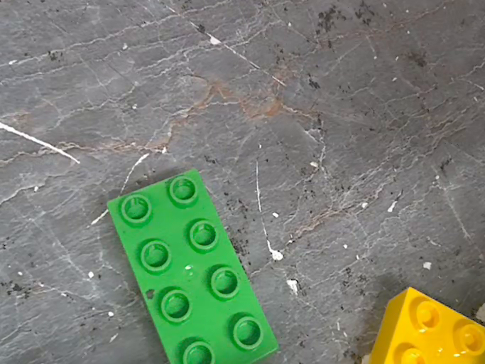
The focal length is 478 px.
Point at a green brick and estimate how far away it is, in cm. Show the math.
Position in the image: (194, 281)
Endpoints: (145, 303), (238, 260)
Apparent size = √((238 - 145)² + (303 - 260)²) = 102 px
Real size ≈ 3.2 cm
Depth = focal length · real size / apparent size = 478 · 3.2 / 102 = 15.0 cm
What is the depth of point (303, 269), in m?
0.180
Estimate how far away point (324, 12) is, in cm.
22.7
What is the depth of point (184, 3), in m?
0.213
